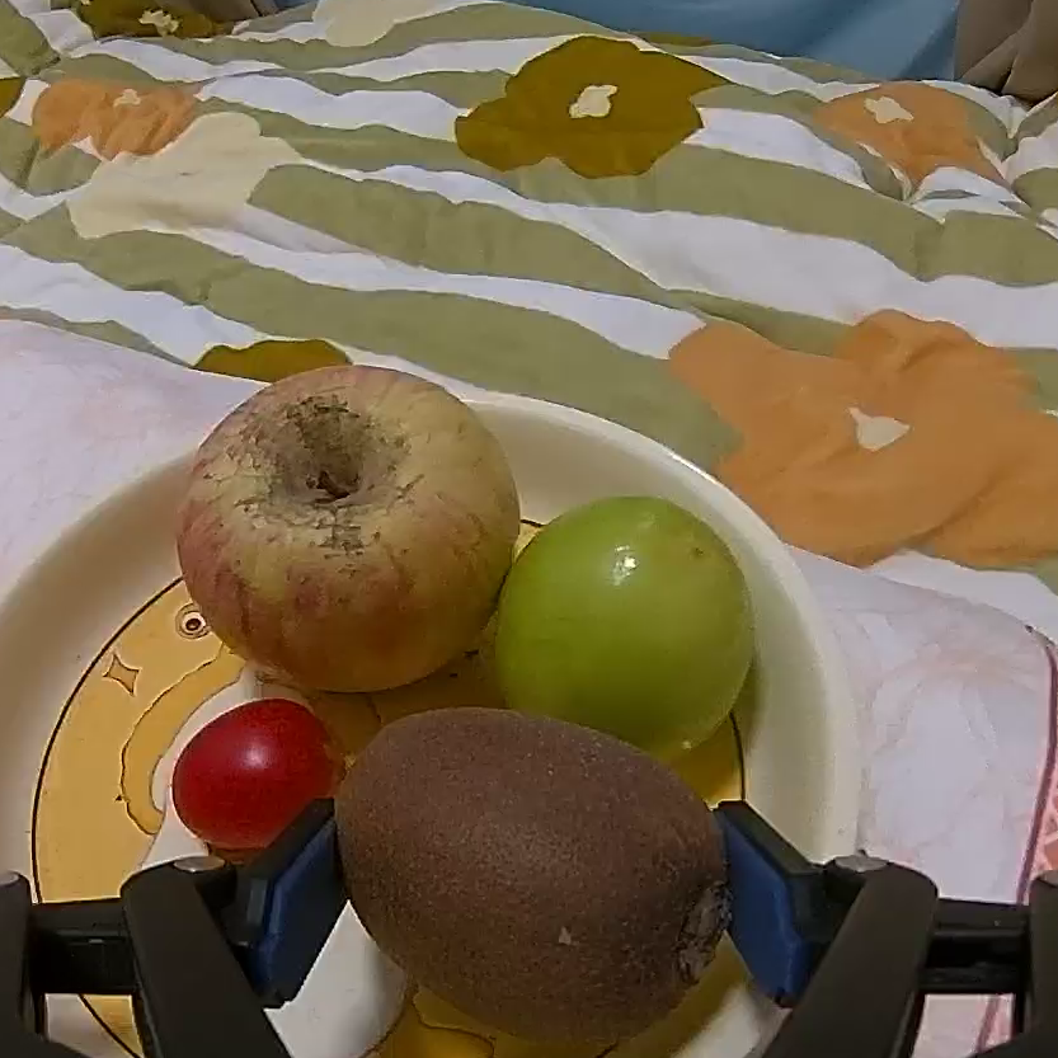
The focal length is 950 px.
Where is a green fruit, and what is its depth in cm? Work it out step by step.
Pixel: (624, 621)
Edge pixels: (507, 576), (754, 660)
Span in the image = sqrt((754 - 507)^2 + (660 - 576)^2) = 261 px
Physical span ≈ 5.1 cm
Distance from the camera = focal length * physical span / span in the image = 950 * 5.1 / 261 = 18.6 cm
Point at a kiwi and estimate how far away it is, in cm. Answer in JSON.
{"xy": [535, 875], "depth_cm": 11.3}
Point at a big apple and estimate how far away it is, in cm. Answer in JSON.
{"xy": [347, 526], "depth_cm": 17.7}
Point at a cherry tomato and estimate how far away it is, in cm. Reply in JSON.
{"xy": [252, 774], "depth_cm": 18.0}
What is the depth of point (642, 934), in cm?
11.3
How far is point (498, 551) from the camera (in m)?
0.191
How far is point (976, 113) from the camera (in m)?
0.874
